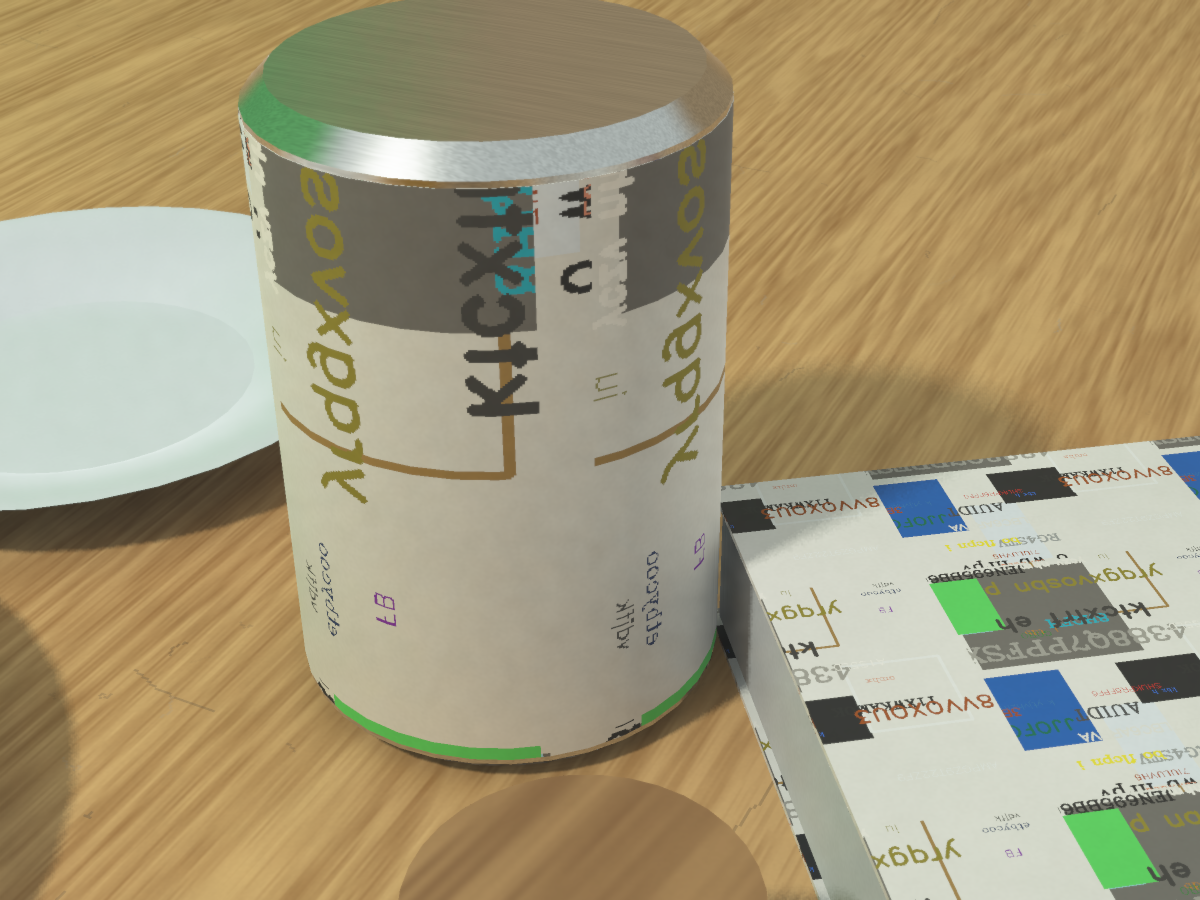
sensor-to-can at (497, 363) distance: 9.6 in
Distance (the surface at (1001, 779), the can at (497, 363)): 3.6 in
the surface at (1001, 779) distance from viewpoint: 9.6 in
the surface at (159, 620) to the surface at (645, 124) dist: 5.7 in
